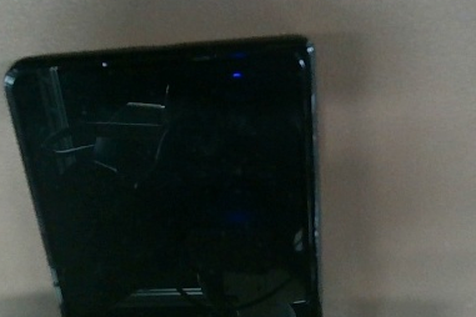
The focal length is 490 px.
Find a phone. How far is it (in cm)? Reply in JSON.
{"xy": [171, 155], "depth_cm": 11.0}
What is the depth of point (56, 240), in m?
0.12
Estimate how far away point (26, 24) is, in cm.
11.4
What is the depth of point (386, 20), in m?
0.12
